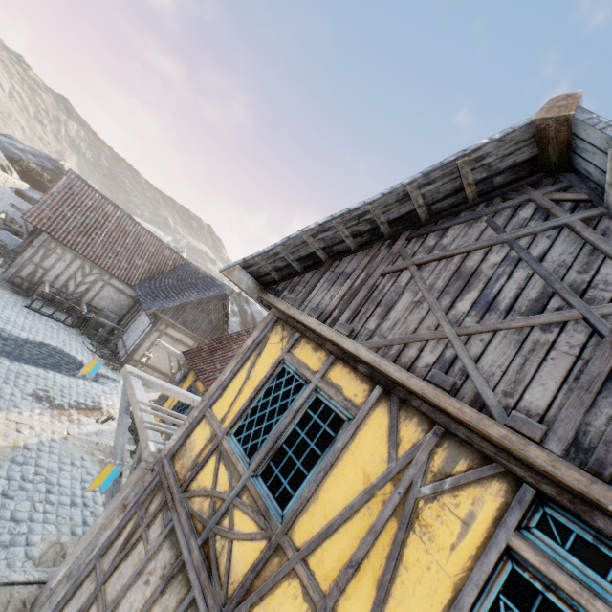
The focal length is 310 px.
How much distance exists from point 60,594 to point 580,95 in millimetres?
8749

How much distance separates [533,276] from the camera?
282 cm

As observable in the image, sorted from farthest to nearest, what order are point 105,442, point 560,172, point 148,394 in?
point 148,394 → point 105,442 → point 560,172

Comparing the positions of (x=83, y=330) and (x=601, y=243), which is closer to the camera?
(x=601, y=243)

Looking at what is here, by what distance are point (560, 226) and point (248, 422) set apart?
4.18 metres

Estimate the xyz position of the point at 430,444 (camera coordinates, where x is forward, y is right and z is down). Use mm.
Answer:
(2754, 1123, 1244)

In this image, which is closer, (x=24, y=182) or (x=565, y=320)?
(x=565, y=320)

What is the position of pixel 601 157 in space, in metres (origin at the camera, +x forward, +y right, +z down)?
(2.60, 2.51, -1.26)

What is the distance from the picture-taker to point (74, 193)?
52.5 feet

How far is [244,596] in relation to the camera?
118 inches

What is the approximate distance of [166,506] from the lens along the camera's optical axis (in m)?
4.23

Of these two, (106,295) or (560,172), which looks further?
(106,295)

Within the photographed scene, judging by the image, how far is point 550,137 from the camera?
117 inches

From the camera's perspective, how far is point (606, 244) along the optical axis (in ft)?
8.48

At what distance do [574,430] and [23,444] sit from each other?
400 inches

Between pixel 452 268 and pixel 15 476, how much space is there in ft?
30.0

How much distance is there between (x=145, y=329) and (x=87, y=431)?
6.58m

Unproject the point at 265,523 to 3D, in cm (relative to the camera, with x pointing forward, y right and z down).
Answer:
(324, -43, 231)

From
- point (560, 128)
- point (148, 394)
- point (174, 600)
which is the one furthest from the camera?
point (148, 394)

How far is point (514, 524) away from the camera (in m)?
2.18

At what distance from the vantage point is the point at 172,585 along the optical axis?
352 cm

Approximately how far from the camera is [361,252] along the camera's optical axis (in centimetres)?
435

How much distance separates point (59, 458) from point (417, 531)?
879cm
